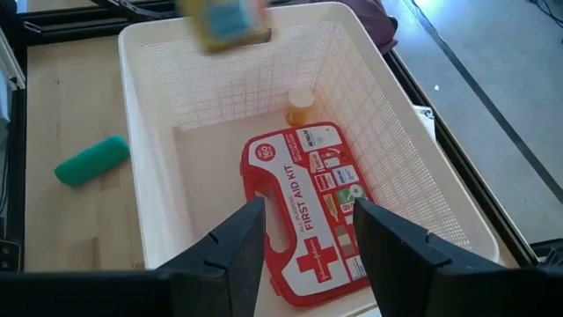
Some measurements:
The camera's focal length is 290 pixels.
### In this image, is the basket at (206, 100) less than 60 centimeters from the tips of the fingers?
yes

